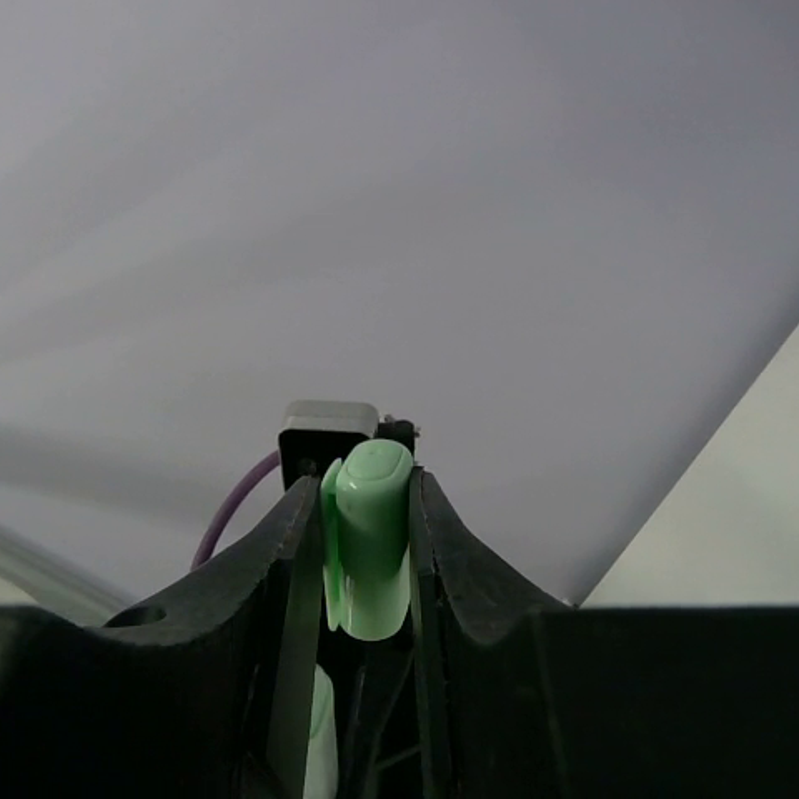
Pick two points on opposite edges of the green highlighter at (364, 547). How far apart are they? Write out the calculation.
Actual size ≈ 4.6 cm
Edges: (362, 640), (368, 442)
Size in the image = √((368 − 362)² + (640 − 442)²) = 198 px
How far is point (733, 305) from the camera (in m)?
0.600
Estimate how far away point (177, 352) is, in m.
0.682
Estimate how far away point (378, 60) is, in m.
0.573
